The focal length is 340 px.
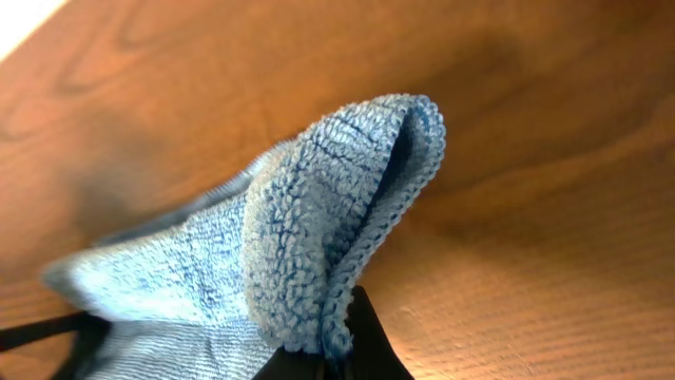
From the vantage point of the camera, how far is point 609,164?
137 mm

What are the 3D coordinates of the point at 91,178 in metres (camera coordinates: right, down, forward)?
(-0.204, -0.008, 0.285)

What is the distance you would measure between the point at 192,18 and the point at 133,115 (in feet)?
0.296

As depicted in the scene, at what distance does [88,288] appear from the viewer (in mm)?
227

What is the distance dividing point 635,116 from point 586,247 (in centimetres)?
5.6

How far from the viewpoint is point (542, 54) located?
15.4cm

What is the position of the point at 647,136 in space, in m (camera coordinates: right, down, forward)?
(0.123, -0.020, 0.134)

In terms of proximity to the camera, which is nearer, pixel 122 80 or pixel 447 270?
pixel 447 270

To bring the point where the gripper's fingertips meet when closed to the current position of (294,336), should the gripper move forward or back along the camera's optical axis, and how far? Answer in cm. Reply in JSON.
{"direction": "back", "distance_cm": 2.9}

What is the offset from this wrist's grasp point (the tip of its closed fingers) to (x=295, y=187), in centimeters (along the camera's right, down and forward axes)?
(-1.1, -3.5, 0.3)

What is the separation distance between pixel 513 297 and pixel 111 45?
1.191ft

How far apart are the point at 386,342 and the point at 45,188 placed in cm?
37.4

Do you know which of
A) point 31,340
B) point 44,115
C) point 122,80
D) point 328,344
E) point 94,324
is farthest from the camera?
point 44,115

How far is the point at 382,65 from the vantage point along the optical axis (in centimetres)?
18.7

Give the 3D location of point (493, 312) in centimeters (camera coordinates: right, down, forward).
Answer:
(6.8, 5.4, 14.7)

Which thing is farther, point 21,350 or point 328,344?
point 21,350

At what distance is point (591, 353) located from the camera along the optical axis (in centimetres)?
13.1

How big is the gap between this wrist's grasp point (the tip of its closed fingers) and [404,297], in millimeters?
78

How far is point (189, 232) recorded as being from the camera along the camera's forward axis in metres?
0.204

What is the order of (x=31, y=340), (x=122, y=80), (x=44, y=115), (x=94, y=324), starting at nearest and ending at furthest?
(x=31, y=340), (x=94, y=324), (x=122, y=80), (x=44, y=115)

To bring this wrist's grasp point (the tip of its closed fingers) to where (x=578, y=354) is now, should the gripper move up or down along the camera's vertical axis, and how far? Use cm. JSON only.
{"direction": "down", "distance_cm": 3.0}

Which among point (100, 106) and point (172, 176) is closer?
point (172, 176)

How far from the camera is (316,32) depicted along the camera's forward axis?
0.687 feet

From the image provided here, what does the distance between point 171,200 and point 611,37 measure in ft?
0.858

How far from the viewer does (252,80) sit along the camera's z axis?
8.87 inches

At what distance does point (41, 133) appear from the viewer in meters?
0.331

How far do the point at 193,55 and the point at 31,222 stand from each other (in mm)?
228
